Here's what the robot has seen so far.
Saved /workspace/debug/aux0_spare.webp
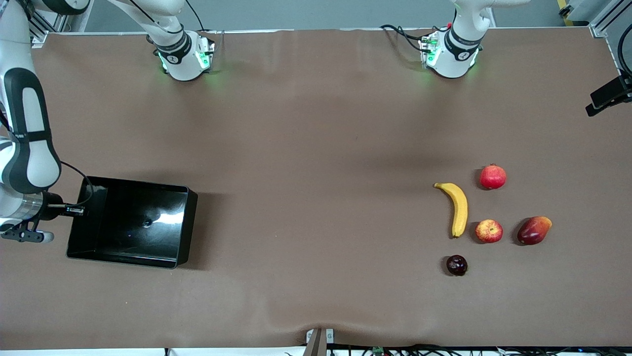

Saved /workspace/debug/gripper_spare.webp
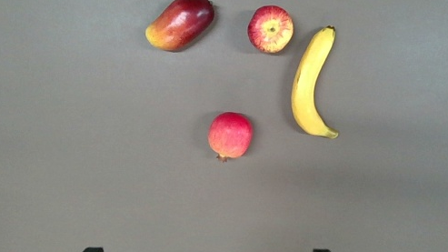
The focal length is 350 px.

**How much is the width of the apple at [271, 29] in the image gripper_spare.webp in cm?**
6.9 centimetres.

